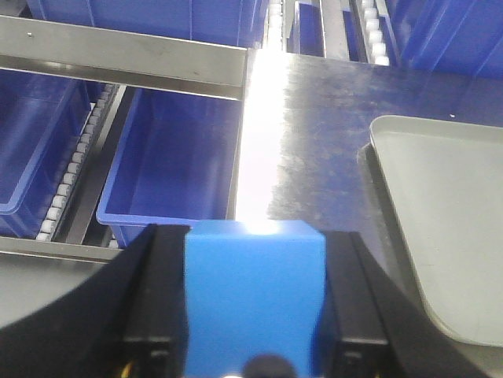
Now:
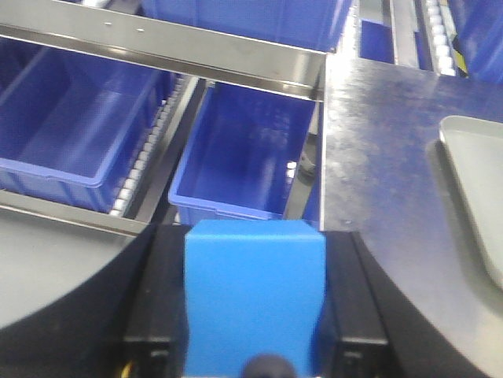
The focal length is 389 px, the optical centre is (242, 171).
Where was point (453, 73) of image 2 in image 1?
[387, 62]
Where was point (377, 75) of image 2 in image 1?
[303, 71]
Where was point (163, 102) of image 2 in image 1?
[91, 105]
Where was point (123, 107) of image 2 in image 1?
[46, 114]
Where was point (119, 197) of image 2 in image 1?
[48, 217]
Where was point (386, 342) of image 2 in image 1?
on the gripper
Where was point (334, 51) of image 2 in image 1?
[258, 45]
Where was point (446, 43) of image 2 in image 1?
[379, 28]
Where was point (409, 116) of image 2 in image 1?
[339, 119]
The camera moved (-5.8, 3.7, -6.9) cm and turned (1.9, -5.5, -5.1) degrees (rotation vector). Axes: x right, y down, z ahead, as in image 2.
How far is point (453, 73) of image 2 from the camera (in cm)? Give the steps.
Match in image 1: (387, 62)
Lens distortion: small
With the camera's turn undone = (387, 62) rotated by (-1.9, 5.5, 5.1) degrees = (439, 87)
Disparity in x = 439 − 453 = -14 px
Pixels from centre = 439 − 242 = 197 px
Depth = (focal length × move right − pixels from centre × move ahead) ÷ disparity = (389 × (-5.8) − 197 × (-6.9)) ÷ (-14) = (-2256.2 − (-1359.3)) ÷ (-14) = -896.9 ÷ (-14) = 64.1 cm
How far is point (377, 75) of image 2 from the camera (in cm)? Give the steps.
Match in image 1: (303, 71)
Lens distortion: small
With the camera's turn undone = (303, 71) rotated by (-1.9, 5.5, 5.1) degrees = (350, 90)
Disparity in x = 350 − 377 = -27 px
Pixels from centre = 350 − 242 = 108 px
Depth = (focal length × move right − pixels from centre × move ahead) ÷ disparity = (389 × (-5.8) − 108 × (-6.9)) ÷ (-27) = (-2256.2 − (-745.2)) ÷ (-27) = -1511 ÷ (-27) = 56.0 cm
